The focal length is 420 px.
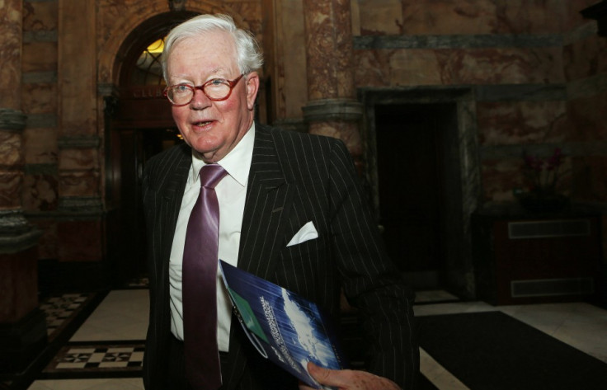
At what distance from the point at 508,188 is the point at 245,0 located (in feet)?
15.6

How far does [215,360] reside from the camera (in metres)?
1.18

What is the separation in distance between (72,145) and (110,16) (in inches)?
82.4

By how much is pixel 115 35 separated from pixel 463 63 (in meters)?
5.12

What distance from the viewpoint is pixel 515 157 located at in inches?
218

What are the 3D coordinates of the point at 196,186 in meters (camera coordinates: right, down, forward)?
(-0.34, -0.03, 1.34)

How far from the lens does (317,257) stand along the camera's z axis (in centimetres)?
117

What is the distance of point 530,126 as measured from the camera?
556cm

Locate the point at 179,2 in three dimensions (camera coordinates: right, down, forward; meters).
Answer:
(-1.89, -2.92, 6.44)

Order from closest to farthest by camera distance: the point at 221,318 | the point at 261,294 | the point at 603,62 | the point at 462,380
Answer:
the point at 261,294, the point at 221,318, the point at 462,380, the point at 603,62

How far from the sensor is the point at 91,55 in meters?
6.38

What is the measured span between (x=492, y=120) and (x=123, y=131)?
561 cm

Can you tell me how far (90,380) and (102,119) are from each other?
4235 millimetres

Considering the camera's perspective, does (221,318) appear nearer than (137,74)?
Yes

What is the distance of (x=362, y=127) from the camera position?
5.23 metres

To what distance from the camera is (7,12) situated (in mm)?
3861

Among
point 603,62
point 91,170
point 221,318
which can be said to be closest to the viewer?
point 221,318

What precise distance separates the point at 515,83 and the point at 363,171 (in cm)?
331

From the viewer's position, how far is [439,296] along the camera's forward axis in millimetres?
5750

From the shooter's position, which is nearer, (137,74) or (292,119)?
(292,119)

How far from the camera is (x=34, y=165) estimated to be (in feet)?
21.2

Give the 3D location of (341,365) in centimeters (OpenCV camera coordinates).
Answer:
(8, 37, 91)

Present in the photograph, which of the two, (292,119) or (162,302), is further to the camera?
(292,119)
